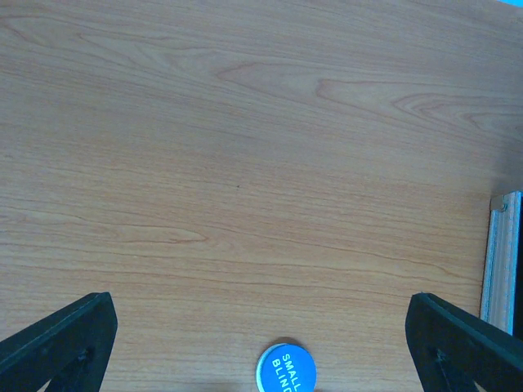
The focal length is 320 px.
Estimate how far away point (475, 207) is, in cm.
34.9
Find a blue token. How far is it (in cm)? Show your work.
Location: (286, 369)
Opposite edges: (257, 367), (315, 367)
Apparent size = 315 - 257 = 58 px
Actual size ≈ 4.9 cm
Distance = focal length × actual size / apparent size = 320 × 4.9 / 58 = 27.0 cm
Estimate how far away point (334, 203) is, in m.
0.32
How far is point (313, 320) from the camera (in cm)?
28.3
